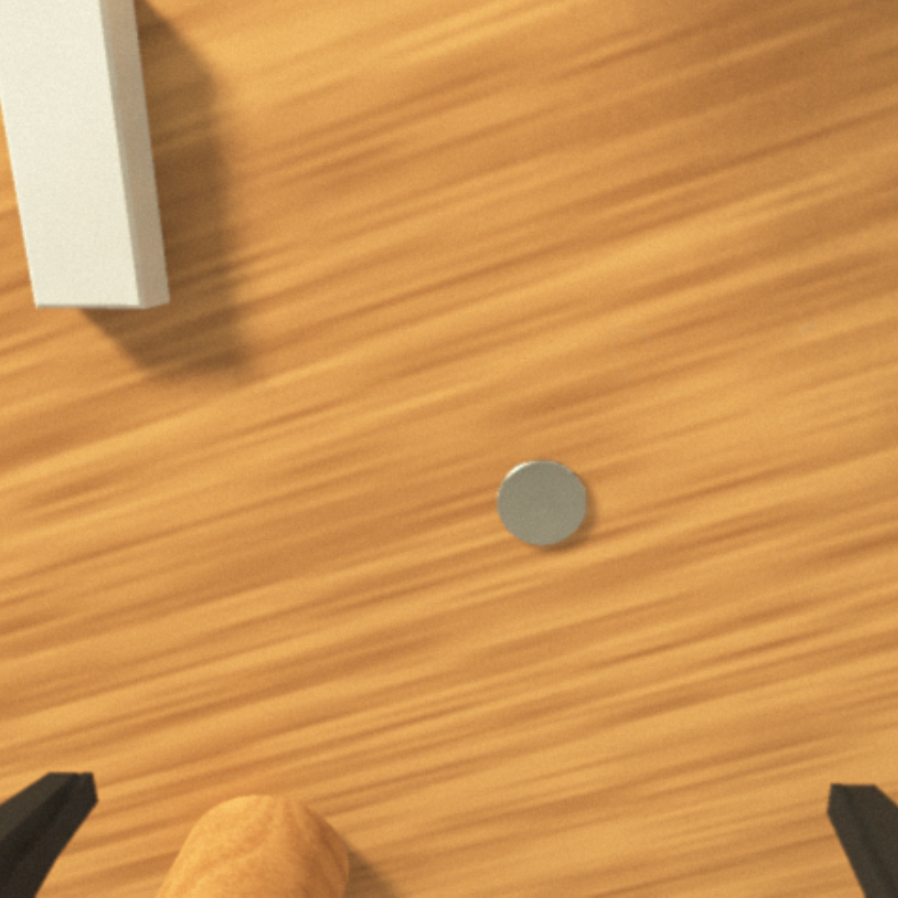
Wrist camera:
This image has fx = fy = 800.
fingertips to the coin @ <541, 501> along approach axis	99 mm.
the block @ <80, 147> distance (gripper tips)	144 mm.
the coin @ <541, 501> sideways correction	Right 10 mm.
